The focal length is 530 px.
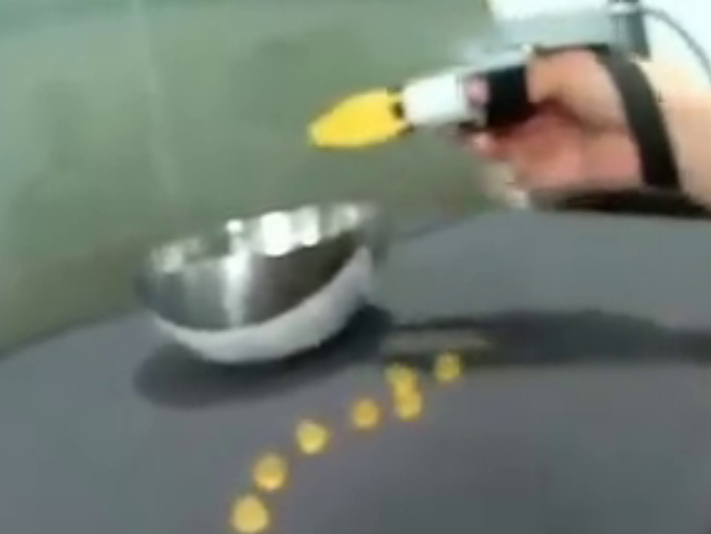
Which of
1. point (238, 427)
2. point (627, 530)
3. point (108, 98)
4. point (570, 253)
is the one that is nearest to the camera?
point (627, 530)

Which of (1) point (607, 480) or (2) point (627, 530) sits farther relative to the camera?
(1) point (607, 480)

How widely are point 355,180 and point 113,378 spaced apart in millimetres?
567

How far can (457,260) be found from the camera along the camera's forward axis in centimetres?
56.6

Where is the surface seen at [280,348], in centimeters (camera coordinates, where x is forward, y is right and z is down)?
(33.4, -4.8, 5.1)

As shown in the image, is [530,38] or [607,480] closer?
[607,480]

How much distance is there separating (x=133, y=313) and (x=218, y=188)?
0.782ft

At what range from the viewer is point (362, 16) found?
845 millimetres

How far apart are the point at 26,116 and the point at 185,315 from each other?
0.497 m

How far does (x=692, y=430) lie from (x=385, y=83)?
79.5 cm

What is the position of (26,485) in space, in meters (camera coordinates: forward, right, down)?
(0.248, -0.196, 0.121)

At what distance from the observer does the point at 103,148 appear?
661 mm

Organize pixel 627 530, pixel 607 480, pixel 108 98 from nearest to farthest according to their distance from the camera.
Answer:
pixel 627 530 < pixel 607 480 < pixel 108 98

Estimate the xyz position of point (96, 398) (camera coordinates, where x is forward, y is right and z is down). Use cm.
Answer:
(36.6, -20.2, 9.5)

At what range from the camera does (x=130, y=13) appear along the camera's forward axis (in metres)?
0.650

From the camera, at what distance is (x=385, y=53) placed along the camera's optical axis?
2.874 feet

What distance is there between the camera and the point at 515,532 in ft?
0.546

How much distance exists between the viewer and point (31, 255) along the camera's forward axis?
24.58 inches

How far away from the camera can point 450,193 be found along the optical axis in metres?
0.985

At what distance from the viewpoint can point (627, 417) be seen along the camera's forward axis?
0.222 meters

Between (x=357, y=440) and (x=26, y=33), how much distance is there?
69.4 cm

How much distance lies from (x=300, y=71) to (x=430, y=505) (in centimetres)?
74.1

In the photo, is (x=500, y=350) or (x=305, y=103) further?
(x=305, y=103)
